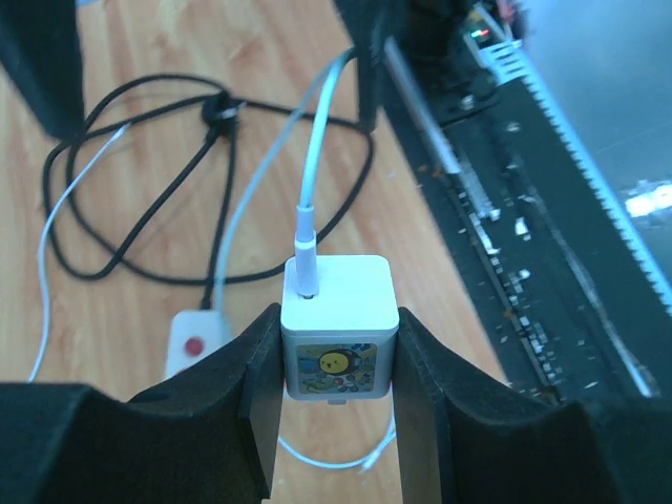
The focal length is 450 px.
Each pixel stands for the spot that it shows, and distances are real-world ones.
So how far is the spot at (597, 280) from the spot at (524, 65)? Approximately 23.8 centimeters
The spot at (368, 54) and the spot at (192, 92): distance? Approximately 43.6 centimeters
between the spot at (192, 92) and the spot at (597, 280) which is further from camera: The spot at (192, 92)
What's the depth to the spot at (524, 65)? Approximately 47.2 centimeters
